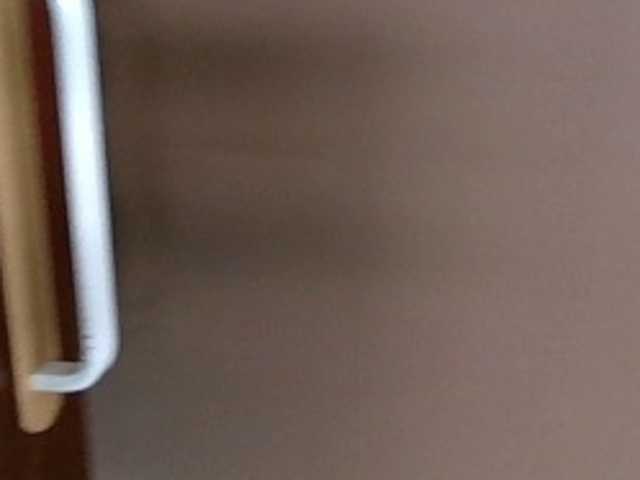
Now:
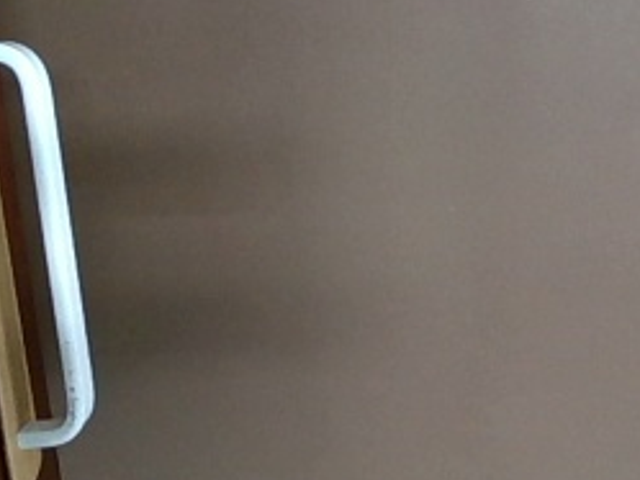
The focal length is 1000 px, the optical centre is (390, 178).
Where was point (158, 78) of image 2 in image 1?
[231, 4]
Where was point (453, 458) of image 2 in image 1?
[508, 441]
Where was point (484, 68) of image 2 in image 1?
[586, 26]
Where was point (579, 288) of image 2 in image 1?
out of view
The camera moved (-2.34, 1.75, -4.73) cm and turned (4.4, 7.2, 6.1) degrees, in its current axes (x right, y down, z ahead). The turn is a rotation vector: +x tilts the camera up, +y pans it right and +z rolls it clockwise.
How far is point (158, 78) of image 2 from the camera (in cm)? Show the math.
Match in image 1: (231, 4)
Lens distortion: small
With the camera's turn undone = (231, 4) rotated by (-4.4, -7.2, -6.1) degrees = (87, 103)
Parallax in x = 87 − 158 = -71 px
Pixels from centre = 87 − 390 = -303 px
Depth = (focal length × move right − pixels from centre × move ahead) / parallax = (1000 × (-2.34) − (-303) × (-4.73)) / (-71) = (-2340 − 1433.19) / (-71) = -3773.19 / (-71) = 53.1 cm
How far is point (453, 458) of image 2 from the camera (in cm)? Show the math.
Match in image 1: (508, 441)
Lens distortion: small
With the camera's turn undone = (508, 441) rotated by (-4.4, -7.2, -6.1) degrees = (415, 515)
Parallax in y = 515 − 458 = 57 px
Pixels from centre = 515 − 178 = 337 px
Depth = (focal length × move down − pixels from centre × move ahead) / parallax = (1000 × 1.75 − 337 × (-4.73)) / 57 = (1750 − (-1594.01)) / 57 = 3344.01 / 57 = 58.7 cm
